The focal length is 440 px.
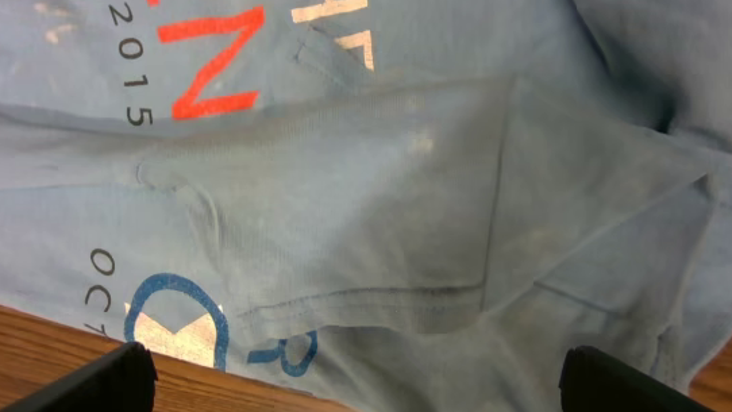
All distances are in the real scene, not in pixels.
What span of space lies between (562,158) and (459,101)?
43mm

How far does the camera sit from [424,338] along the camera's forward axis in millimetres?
177

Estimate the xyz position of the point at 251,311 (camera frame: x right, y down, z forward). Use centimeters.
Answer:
(-5.2, 4.8, 19.8)

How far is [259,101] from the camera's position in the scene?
19.7cm

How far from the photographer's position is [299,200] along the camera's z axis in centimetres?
18.7

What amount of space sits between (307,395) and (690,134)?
0.185 m

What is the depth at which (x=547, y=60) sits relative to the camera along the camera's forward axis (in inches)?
6.64

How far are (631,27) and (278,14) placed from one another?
0.136 metres

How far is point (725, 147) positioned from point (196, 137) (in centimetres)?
20.2

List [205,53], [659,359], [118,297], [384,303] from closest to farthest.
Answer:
[659,359] < [384,303] < [205,53] < [118,297]

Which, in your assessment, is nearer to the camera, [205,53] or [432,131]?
[432,131]

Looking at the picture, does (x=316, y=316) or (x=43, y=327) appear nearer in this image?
(x=316, y=316)

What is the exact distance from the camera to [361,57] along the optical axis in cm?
18.5

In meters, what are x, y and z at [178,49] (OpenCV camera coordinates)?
(-0.088, -0.074, 0.204)

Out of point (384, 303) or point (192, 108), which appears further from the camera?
point (192, 108)

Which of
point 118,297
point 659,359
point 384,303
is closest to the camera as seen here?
point 659,359

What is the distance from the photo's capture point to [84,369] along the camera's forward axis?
0.248 ft

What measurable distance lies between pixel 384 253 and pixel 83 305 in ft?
0.574

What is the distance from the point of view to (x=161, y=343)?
0.222m

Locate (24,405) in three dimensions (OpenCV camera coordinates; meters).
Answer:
(-0.051, 0.030, 0.063)

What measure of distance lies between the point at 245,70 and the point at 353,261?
0.326ft

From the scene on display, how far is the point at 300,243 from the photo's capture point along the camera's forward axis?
7.30 inches

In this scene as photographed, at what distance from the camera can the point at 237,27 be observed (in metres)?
0.197
